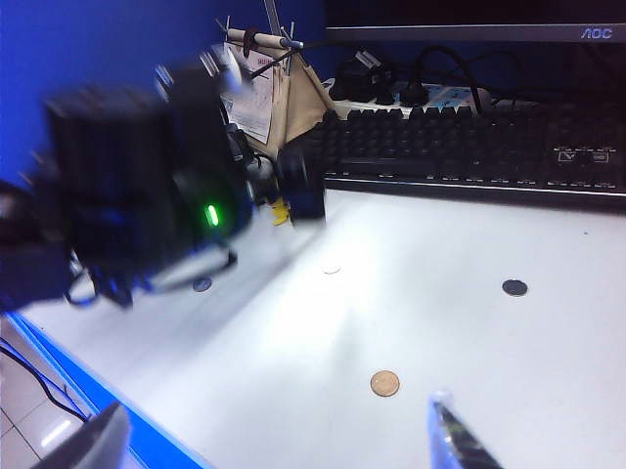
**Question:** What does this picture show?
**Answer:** It shows a white tabletop with a few small round discs on it, a black keyboard at the back, and a blurry dark robot arm on the left.

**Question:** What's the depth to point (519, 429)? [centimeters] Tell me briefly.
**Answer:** Estimated at 27.6 centimeters.

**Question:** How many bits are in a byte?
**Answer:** Eight bits

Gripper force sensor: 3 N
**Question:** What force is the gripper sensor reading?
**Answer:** The gripper force sensor reads 3 N.

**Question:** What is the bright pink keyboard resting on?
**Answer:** The keyboard is black, not bright pink, and it rests on the white tabletop.

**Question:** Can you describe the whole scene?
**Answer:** A white work surface holds several small round discs, including a copper-coloured one near the front and a dark one to the right. Behind them are a black keyboard, some cables and the lower edge of an AOC monitor. On the left, a blurry dark mechanical arm with a green light stands in front of a blue surface.

